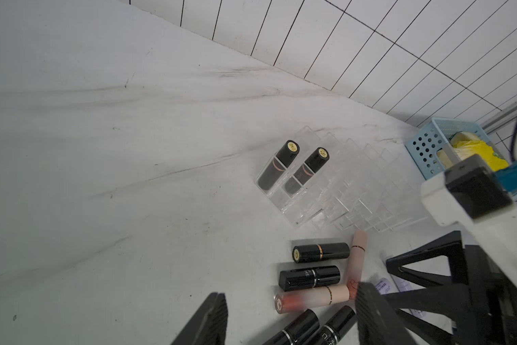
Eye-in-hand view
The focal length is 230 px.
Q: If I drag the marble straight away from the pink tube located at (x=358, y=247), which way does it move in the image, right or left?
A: left
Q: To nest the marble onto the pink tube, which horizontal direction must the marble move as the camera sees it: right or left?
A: right
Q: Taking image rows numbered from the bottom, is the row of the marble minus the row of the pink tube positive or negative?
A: positive
